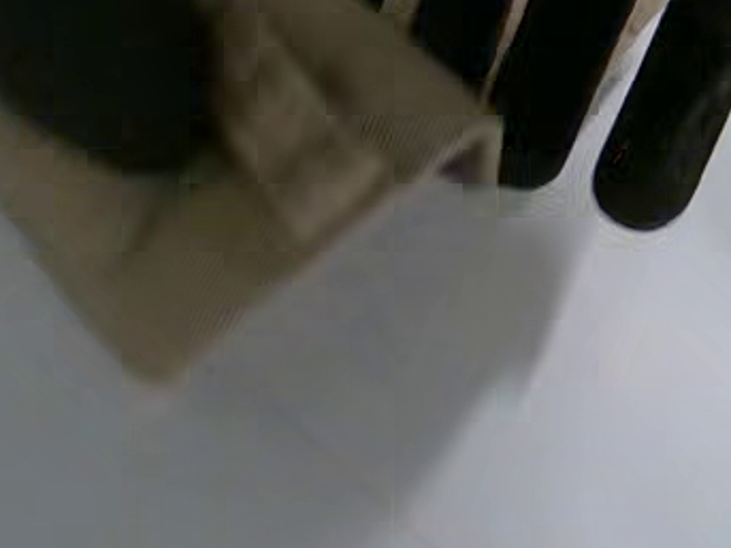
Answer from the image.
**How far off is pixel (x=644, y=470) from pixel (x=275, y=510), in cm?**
7.4

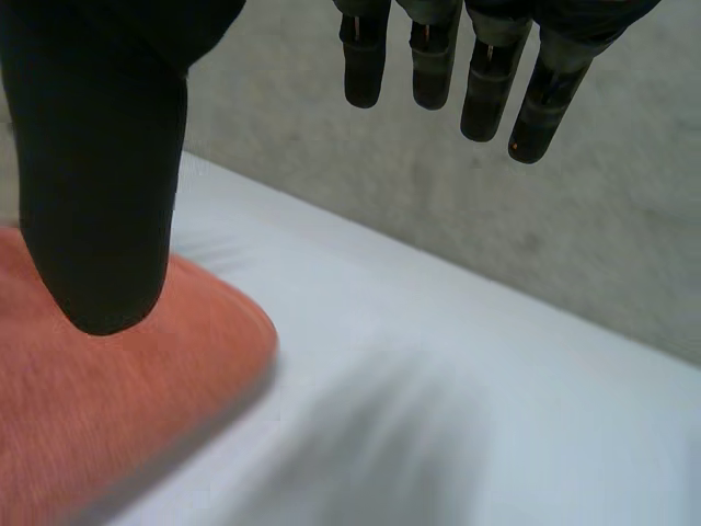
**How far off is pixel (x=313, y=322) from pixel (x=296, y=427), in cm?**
12.4

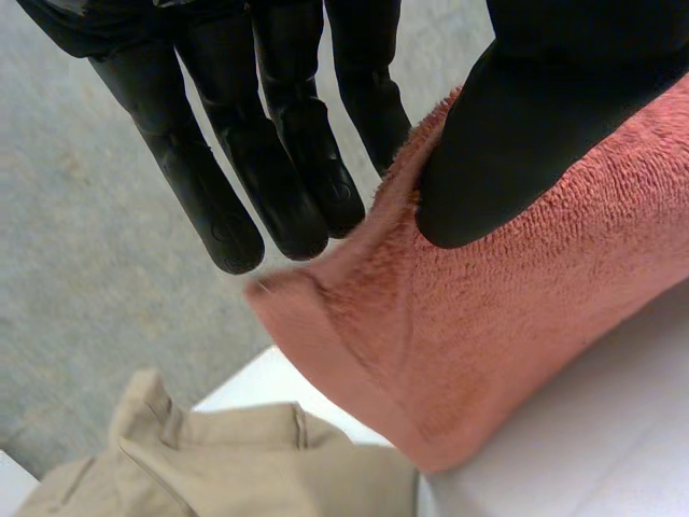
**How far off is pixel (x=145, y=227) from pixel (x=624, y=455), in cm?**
63.6

